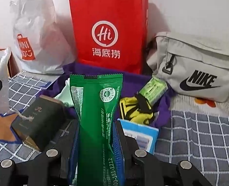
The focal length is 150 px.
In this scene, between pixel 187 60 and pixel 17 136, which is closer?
pixel 17 136

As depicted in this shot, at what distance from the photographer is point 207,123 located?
14.24 inches

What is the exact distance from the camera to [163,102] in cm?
38.4

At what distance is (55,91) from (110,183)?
0.388 m

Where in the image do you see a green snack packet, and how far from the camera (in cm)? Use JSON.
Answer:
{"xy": [99, 115], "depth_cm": 12.3}

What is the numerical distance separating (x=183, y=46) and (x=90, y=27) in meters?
0.290

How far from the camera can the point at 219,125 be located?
353mm

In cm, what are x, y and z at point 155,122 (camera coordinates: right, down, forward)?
(9.6, 6.6, 33.4)

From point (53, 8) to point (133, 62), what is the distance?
0.323 metres

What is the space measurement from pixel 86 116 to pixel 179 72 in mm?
380

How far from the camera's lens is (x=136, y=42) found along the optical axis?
0.426 metres

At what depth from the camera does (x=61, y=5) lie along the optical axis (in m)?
0.516

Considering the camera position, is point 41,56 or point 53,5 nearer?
point 53,5

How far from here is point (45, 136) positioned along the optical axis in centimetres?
30.0

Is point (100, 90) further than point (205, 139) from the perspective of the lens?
No

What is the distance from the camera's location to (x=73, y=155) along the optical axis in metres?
0.082

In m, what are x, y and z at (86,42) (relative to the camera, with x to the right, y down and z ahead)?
(-0.093, -0.166, 0.477)

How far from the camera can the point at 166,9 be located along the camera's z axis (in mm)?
443
